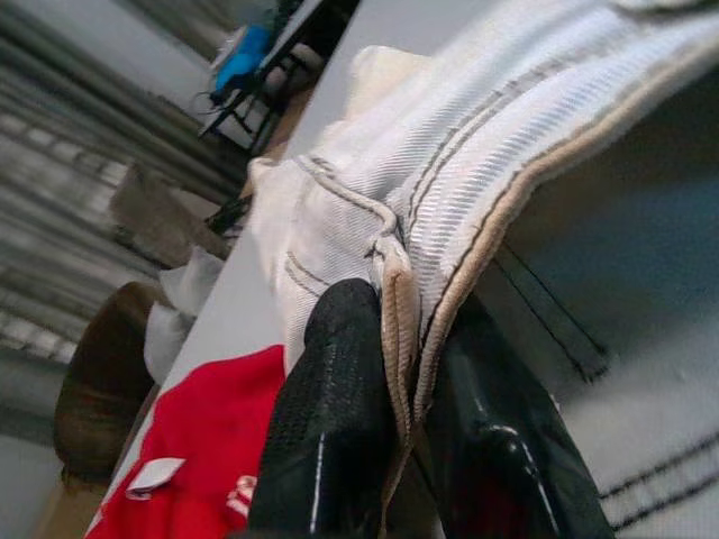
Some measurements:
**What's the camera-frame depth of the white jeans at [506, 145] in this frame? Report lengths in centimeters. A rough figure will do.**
The camera is 7 centimeters from the white jeans at [506, 145].

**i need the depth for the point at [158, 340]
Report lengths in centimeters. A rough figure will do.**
104 centimeters from the camera.

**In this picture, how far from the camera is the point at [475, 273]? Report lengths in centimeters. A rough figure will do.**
I'd estimate 7 centimeters.

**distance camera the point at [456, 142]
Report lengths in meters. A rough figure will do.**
Estimated at 0.09 meters.

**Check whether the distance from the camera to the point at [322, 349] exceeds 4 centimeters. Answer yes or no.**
yes

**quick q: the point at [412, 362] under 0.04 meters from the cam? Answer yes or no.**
no

